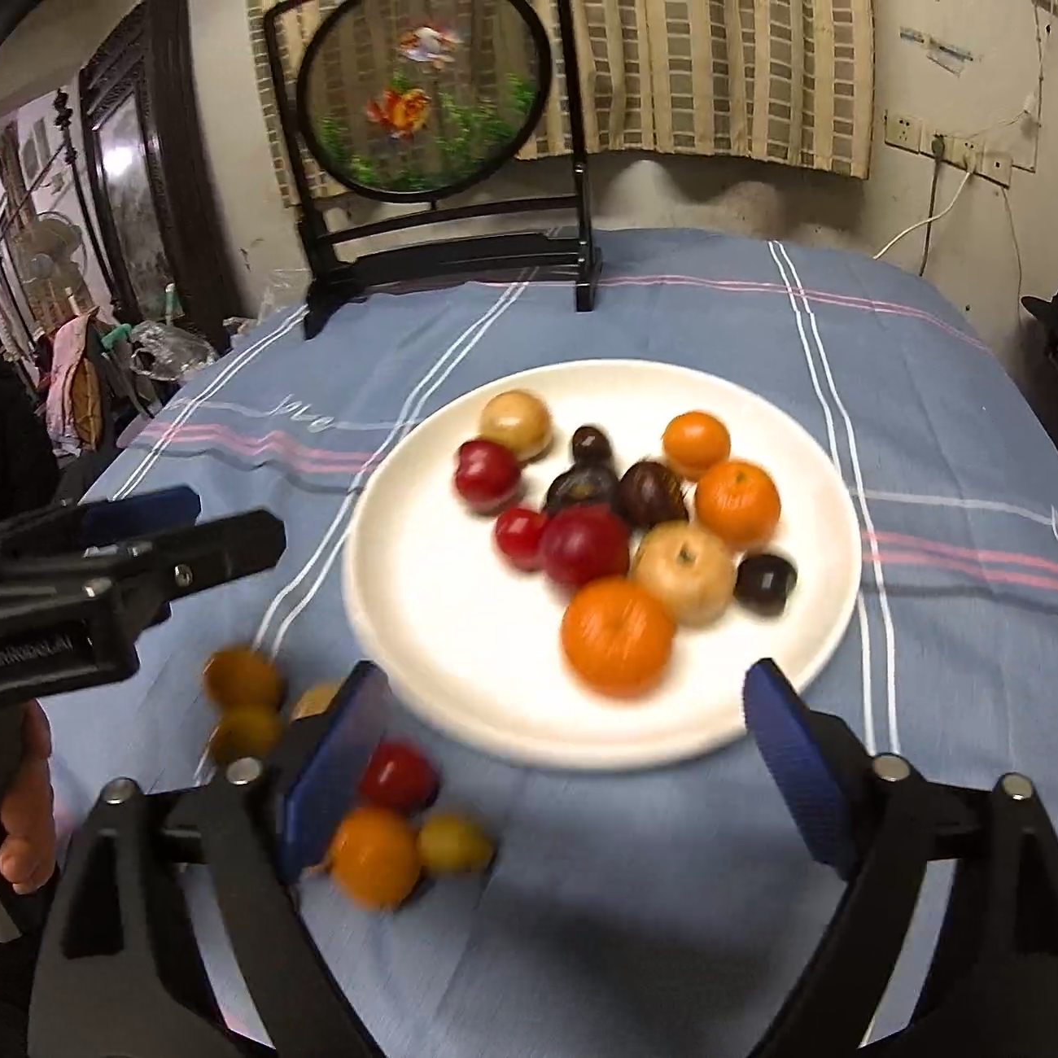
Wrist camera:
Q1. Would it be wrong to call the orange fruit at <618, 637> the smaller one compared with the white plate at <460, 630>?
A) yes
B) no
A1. B

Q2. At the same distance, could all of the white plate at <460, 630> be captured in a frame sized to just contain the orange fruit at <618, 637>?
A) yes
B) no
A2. B

